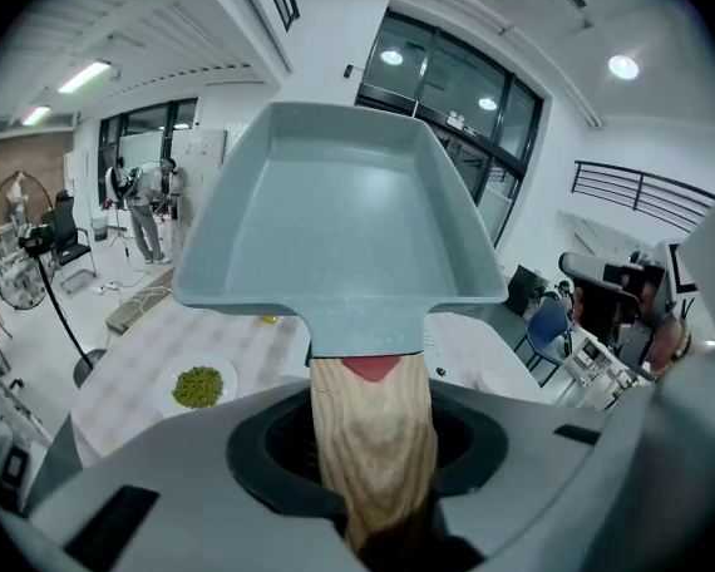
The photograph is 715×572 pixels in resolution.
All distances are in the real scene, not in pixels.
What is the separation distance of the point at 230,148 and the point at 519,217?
5.346m

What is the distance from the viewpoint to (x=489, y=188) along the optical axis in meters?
3.160

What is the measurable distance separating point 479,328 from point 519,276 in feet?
11.813

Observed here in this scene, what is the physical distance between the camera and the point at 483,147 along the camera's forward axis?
2682mm

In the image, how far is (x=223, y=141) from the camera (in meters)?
1.910

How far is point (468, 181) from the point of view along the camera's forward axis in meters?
3.085

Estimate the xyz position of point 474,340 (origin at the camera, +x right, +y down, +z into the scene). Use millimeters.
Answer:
(459, 216, 656)

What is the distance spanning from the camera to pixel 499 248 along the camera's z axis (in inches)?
141.28

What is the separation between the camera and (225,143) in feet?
6.395

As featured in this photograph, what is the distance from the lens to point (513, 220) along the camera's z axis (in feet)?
10.660

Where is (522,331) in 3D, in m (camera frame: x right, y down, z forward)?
(2.844, 0.800, 2.594)

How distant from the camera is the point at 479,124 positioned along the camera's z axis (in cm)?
256.8
